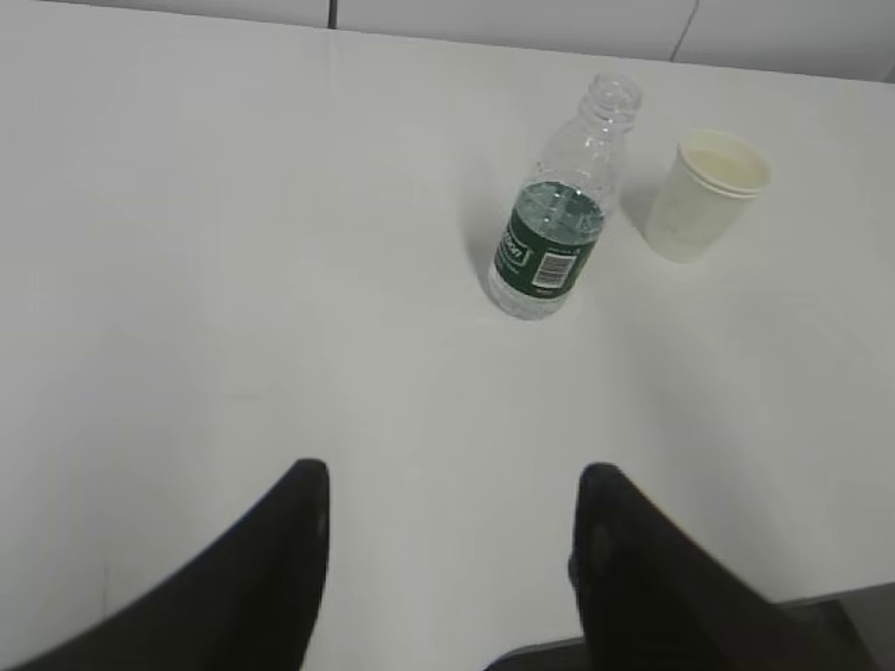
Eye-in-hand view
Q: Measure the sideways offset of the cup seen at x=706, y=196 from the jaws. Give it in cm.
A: right by 18.4 centimetres
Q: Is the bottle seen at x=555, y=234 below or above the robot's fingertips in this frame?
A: above
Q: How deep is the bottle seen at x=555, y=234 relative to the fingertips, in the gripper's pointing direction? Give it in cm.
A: 31.4 centimetres
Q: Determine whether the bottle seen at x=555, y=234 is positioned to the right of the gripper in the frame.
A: yep
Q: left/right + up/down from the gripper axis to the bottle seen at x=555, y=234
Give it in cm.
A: right by 6.3 centimetres; down by 3.5 centimetres
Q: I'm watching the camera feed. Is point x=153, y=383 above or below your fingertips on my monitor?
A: above
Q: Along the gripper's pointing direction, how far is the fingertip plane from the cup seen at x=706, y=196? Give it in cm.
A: 40.2 centimetres
